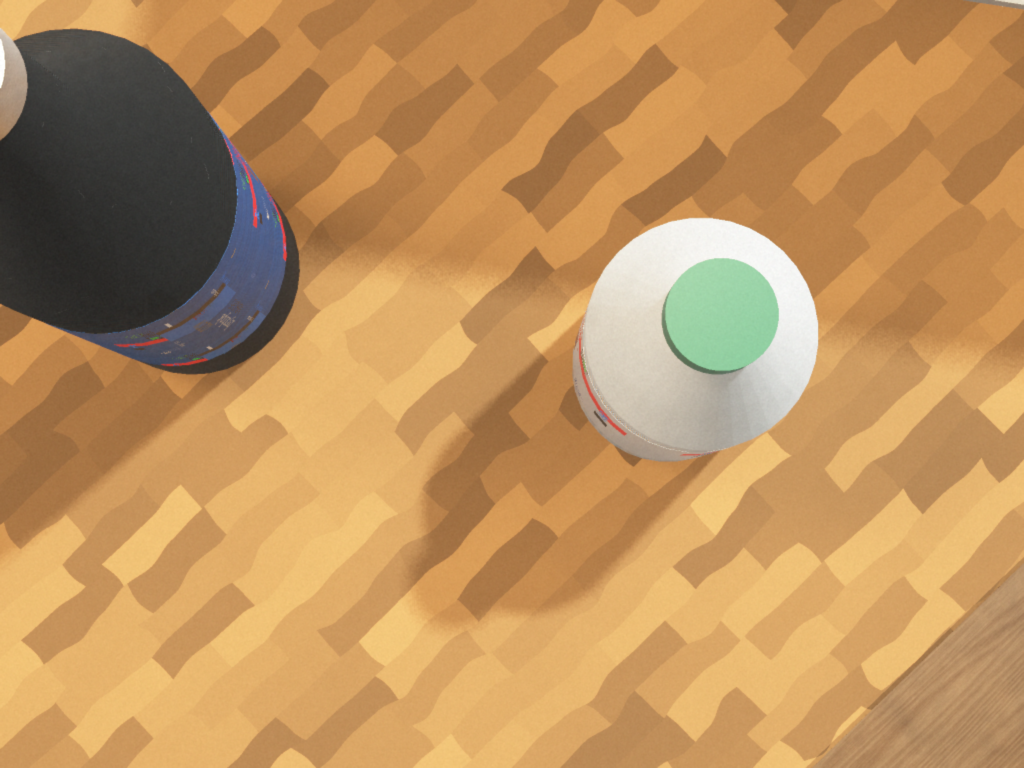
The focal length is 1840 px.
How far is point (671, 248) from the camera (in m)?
0.52
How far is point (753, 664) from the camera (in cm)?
65.0
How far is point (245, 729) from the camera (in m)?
0.65
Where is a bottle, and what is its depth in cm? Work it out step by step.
Location: (694, 341)
Edges: (588, 305), (807, 383)
Size in pixels = √((807 − 588)² + (383 − 305)²) = 232 px
True size ≈ 6.7 cm
Distance from the camera = focal length × true size / size in pixels = 1840 × 6.7 / 232 = 53.1 cm
